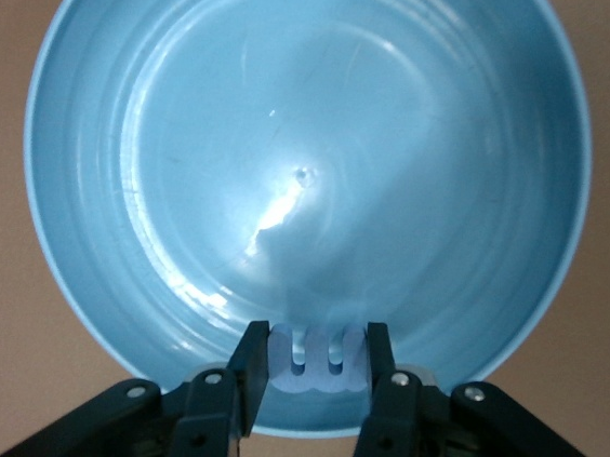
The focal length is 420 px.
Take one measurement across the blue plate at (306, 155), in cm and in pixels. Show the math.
Physical span ≈ 19.9 cm
Edge pixels: (27, 187), (588, 187)
Span in pixels = 588 - 27 = 561 px
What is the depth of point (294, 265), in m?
0.172
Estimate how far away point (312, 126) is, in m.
0.165
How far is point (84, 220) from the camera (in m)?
0.167
